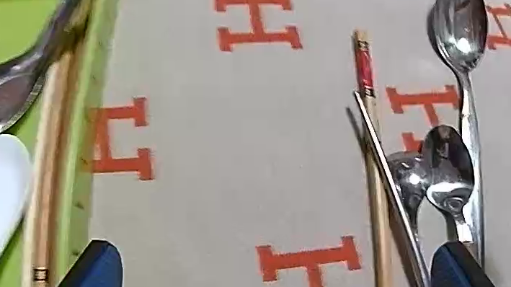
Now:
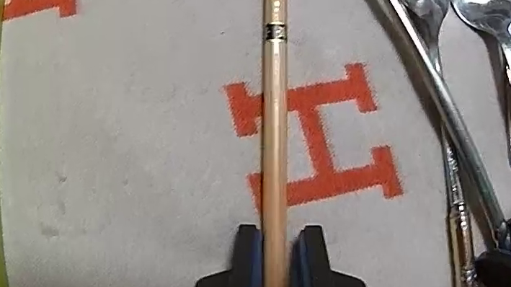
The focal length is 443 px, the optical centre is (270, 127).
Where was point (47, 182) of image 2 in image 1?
out of view
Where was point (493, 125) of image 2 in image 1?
hidden
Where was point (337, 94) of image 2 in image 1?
[334, 257]
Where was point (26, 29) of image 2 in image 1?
[112, 183]
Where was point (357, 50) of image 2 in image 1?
[351, 224]
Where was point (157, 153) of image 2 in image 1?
out of view
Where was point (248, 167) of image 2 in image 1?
out of view
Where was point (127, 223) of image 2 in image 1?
out of view
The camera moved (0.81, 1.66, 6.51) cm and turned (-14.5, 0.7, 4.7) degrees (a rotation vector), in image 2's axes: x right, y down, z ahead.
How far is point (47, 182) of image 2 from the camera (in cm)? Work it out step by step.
In image 1: out of view, so can't triangulate
Estimated depth ≈ 12.6 cm
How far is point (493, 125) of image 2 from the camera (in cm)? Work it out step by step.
In image 1: hidden, so can't triangulate
Estimated depth ≈ 14.6 cm
